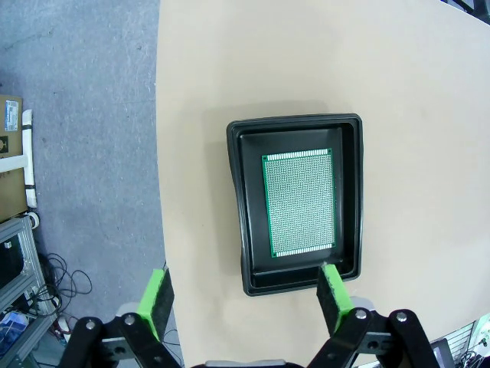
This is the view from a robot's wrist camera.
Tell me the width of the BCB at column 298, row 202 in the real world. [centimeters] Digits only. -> 8.1
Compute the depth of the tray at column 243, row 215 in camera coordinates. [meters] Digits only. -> 0.274
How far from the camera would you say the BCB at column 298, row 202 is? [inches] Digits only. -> 12.0
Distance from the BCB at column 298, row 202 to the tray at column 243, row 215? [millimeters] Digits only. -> 71
